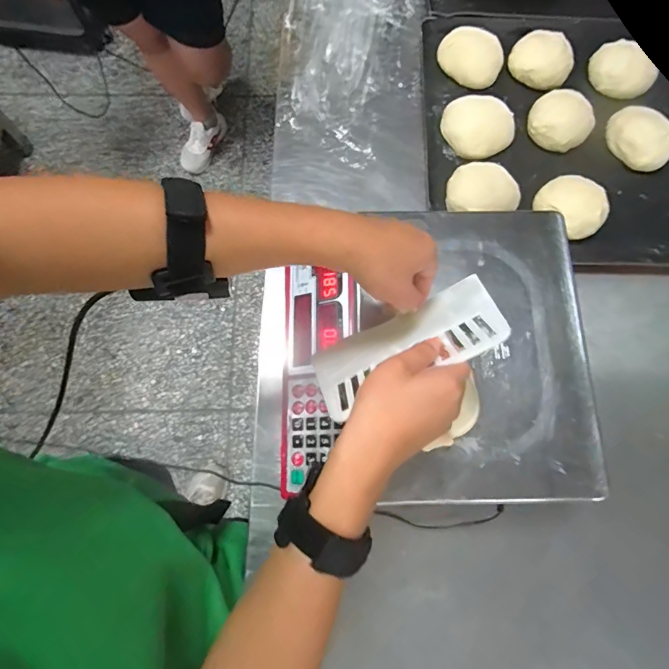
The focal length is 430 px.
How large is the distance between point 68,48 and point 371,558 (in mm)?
1924

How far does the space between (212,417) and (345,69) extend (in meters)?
0.98

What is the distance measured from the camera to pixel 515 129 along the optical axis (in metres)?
0.60

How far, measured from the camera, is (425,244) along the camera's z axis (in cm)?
32.1

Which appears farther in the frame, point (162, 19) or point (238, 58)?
point (238, 58)

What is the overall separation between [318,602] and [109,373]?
1234 millimetres

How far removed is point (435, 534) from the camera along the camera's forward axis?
0.47 metres

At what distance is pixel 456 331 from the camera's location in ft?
1.11

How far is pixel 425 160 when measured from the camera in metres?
0.60

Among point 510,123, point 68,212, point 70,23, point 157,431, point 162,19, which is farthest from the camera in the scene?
point 70,23

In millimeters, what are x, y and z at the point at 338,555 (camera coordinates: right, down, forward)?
(2, 134, 260)

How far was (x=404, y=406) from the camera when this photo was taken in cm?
27.7

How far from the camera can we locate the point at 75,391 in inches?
50.19

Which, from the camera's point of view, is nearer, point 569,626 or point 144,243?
point 144,243

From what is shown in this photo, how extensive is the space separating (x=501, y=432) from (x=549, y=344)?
0.329 ft

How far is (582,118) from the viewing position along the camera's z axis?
0.60 m

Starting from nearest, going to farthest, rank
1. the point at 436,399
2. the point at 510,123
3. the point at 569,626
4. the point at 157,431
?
1. the point at 436,399
2. the point at 569,626
3. the point at 510,123
4. the point at 157,431

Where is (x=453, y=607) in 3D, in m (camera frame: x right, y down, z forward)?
(0.124, 0.286, 0.448)

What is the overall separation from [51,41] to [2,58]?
21.5 cm

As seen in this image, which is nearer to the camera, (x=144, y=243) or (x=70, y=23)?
(x=144, y=243)

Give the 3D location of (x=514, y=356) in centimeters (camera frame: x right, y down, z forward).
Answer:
(17.6, 2.2, 41.9)

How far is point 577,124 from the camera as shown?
59.3 centimetres

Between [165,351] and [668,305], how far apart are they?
1.23m
